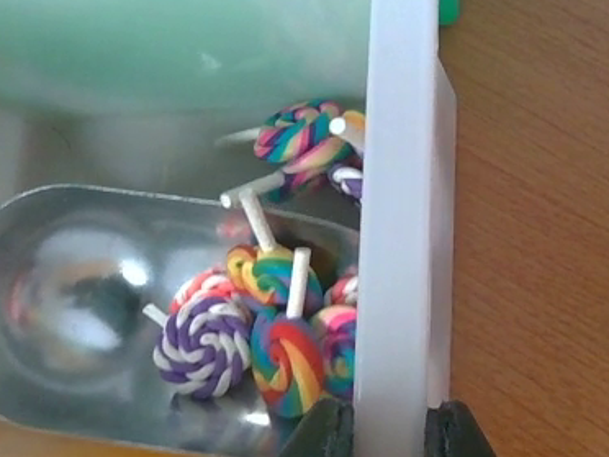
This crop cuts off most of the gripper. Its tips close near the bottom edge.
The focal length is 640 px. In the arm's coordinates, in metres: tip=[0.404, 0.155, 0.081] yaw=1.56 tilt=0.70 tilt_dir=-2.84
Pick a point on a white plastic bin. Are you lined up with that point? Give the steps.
White plastic bin: at (400, 146)
Spot straight below the gripper: (392, 437)
Error right in the picture ≈ 0.004 m
Error up in the picture ≈ 0.041 m
Picture right, in the arm's axes = (cos(yaw), sin(yaw)) = (cos(1.56), sin(1.56)) = (0.011, 1.000)
Picture up, in the arm's axes = (-sin(yaw), cos(yaw)) = (-1.000, 0.011)
Move = error right × picture right + error up × picture up = 0.004 × (0.011, 1.000) + 0.041 × (-1.000, 0.011) = (-0.041, 0.004) m
Goal = tip + move = (0.404, 0.155) + (-0.041, 0.004) = (0.363, 0.159) m
Length of the move = √((-0.041)² + 0.004²) = 0.041 m
Lined up (within 0.02 m)? 0.041 ≥ 0.02, so no
